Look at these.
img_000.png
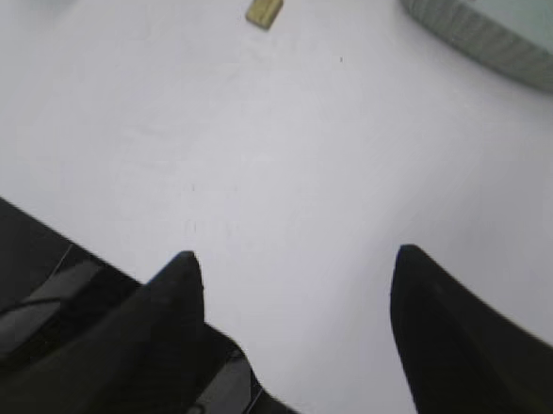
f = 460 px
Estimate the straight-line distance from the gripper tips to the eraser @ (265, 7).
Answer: 0.332 meters
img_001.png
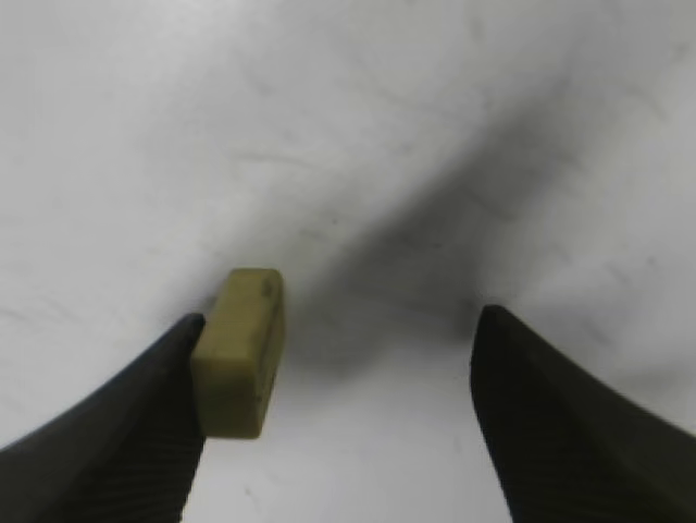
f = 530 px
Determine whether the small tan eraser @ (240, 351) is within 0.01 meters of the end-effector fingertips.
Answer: no
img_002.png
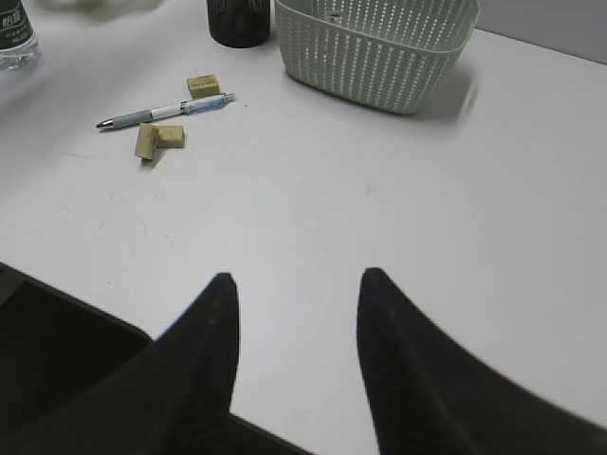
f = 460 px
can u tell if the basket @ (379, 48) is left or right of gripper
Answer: right
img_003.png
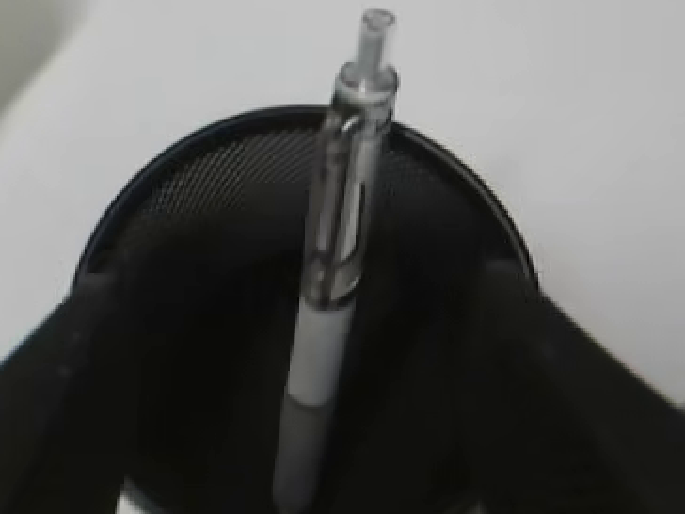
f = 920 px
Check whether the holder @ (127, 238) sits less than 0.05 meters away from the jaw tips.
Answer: no
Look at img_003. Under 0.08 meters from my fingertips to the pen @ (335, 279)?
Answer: yes
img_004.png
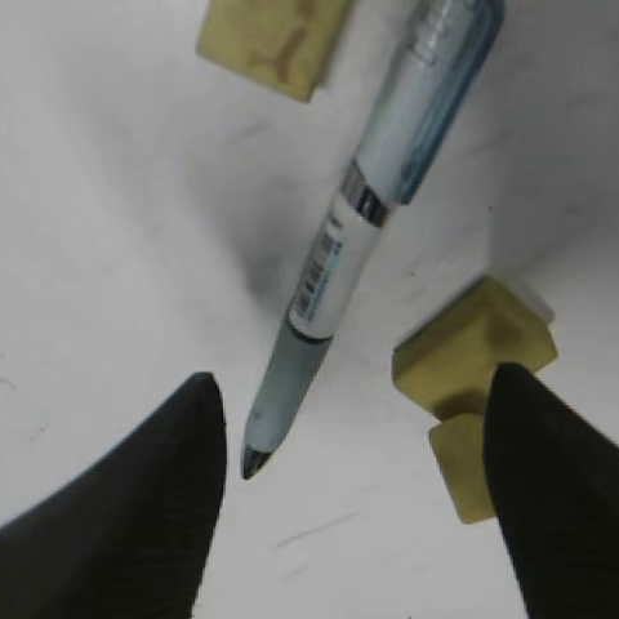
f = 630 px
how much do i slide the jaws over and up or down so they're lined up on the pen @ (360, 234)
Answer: right by 0.002 meters and up by 0.027 meters
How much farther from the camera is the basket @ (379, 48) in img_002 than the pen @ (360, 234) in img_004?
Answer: 0.319 meters
